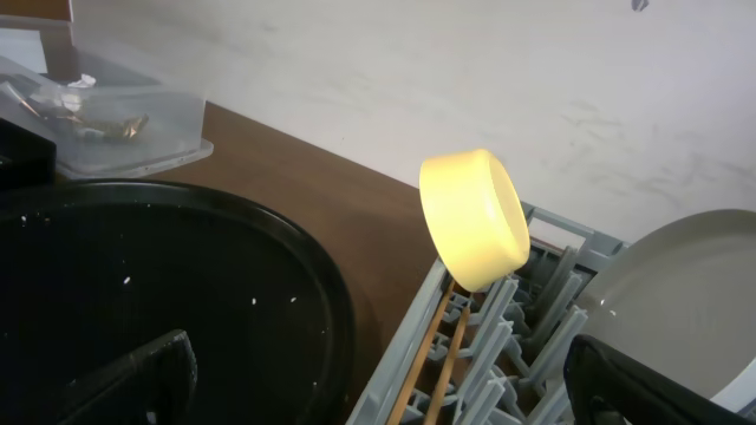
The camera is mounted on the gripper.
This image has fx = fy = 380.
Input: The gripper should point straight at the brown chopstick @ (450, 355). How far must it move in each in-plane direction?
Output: right: 6.1 centimeters, down: 16.6 centimeters
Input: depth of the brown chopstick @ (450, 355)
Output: 31.2 centimeters
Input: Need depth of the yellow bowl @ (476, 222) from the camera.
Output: 23.0 centimeters
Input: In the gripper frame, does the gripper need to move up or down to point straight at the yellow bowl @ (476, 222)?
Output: down
